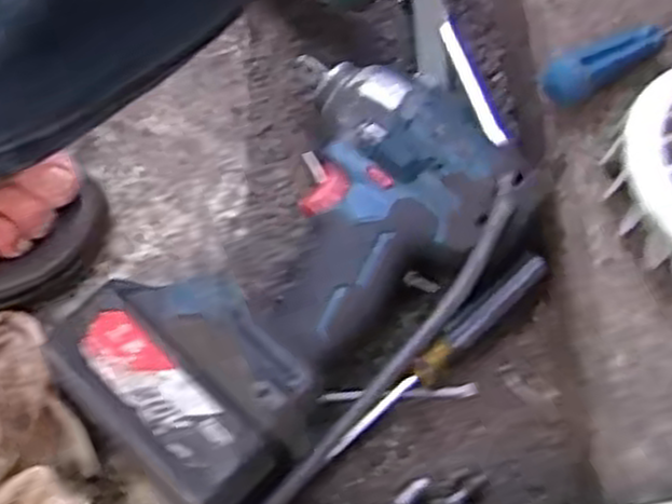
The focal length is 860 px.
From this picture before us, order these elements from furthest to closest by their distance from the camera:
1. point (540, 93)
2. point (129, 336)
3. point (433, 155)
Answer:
point (540, 93)
point (433, 155)
point (129, 336)

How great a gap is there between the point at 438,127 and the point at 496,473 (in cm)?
17.9

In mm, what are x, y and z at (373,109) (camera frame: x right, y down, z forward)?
(19, -77, 459)

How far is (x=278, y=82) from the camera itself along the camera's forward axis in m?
0.53

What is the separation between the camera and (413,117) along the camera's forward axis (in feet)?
1.49

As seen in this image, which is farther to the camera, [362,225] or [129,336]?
[362,225]

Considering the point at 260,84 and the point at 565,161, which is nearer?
the point at 565,161

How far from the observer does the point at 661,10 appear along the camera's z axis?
0.51m

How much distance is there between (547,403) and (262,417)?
174 mm

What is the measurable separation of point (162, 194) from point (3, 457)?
6.81 inches

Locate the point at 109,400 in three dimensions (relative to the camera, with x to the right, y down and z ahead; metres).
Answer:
(-0.099, 0.064, 0.368)

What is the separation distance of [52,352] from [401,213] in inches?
7.46

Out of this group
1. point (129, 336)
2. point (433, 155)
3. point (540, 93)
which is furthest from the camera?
point (540, 93)

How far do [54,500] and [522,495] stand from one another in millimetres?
228

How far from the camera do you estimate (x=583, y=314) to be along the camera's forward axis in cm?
44.0

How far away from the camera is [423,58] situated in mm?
530

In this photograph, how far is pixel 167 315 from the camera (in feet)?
1.28

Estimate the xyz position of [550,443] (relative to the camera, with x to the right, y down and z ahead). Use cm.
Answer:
(10.9, 9.8, 46.7)

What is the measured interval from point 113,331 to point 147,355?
19 mm

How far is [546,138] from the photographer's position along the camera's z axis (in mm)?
488

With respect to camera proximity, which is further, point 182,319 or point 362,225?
point 362,225

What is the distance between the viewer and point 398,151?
1.475 ft

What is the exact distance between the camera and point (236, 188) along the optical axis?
495mm
